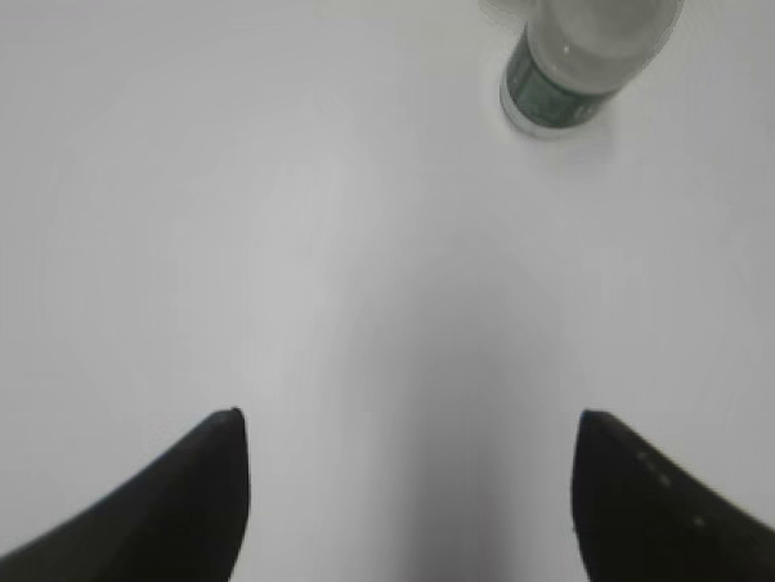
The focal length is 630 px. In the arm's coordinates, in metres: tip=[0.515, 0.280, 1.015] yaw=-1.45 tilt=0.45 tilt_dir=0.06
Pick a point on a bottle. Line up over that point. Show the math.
Bottle: at (582, 48)
Where the gripper would land: (386, 377)
Error right in the picture ~ 0.079 m
Error up in the picture ~ 0.145 m
Picture right, in the arm's axes = (cos(yaw), sin(yaw)) = (cos(-1.45), sin(-1.45)) = (0.121, -0.993)
Picture up, in the arm's axes = (-sin(yaw), cos(yaw)) = (0.993, 0.121)
Move = error right * picture right + error up * picture up = 0.079 * (0.121, -0.993) + 0.145 * (0.993, 0.121) = (0.154, -0.061) m
New position = tip + move = (0.515, 0.280) + (0.154, -0.061) = (0.669, 0.219) m
Length of the move = sqrt(0.154**2 + (-0.061)**2) = 0.166 m
Lined up before moving (within 0.02 m)? 0.166 >= 0.02, so no
